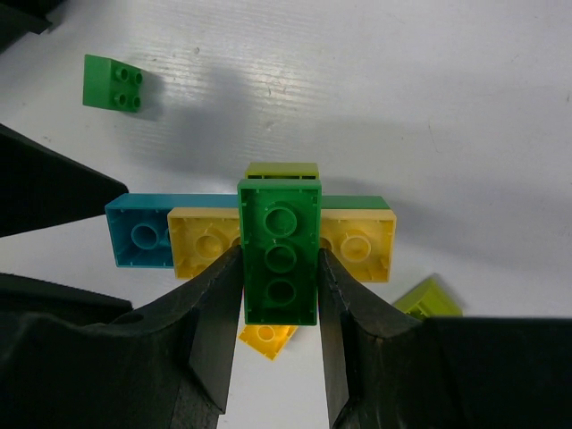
1. Compared with the right side of the image, does the left side show less or more of the small green brick at pixel (112, 82)?
more
2. Gust hitting the cyan brick at pixel (138, 232) on its centre-facing side: would it move right or left in the photo?
left
3. After a 90-degree counterclockwise rotation of the image, is the lime brick at pixel (281, 168) positioned below or above the cyan brick at pixel (138, 232)?
above
4. To carry something from the small green brick at pixel (112, 82) over to the dark green lego at pixel (280, 250), which direction in the camera image does the arm travel, left or right?
right
